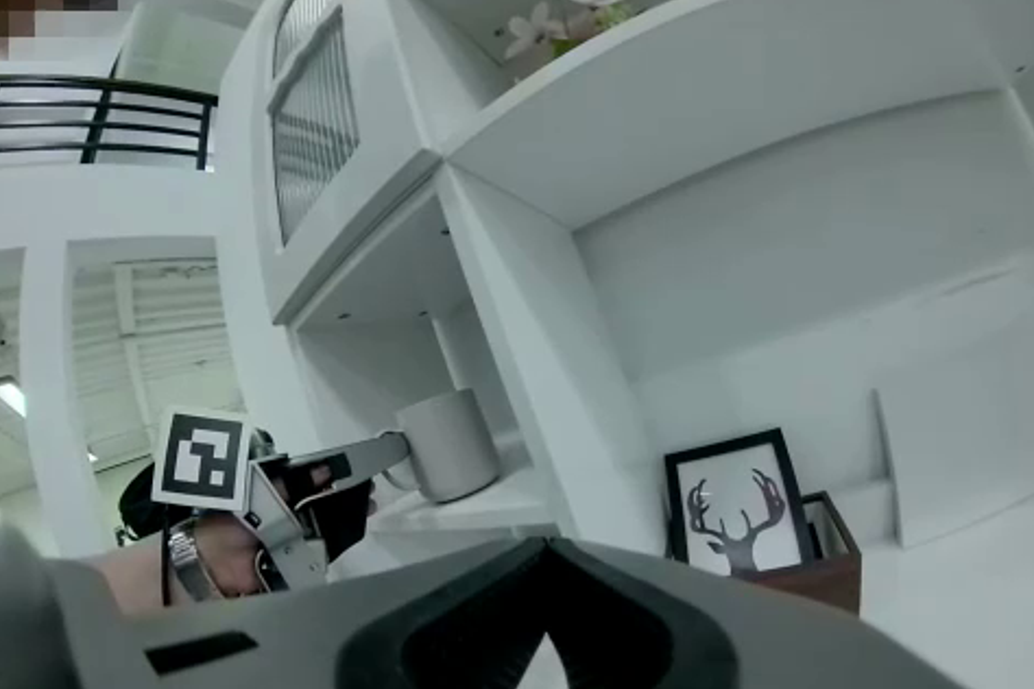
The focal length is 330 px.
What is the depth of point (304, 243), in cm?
25.9
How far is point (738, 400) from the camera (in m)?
0.37
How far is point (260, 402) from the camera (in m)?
1.01
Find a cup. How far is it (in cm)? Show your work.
Position in the image: (448, 432)
Edge pixels: (410, 459), (489, 433)
Size in the image = sqrt((489 - 410)^2 + (459 - 433)^2) = 83 px
Actual size ≈ 7.7 cm
Depth = focal length * actual size / size in the image = 330 * 7.7 / 83 = 30.6 cm
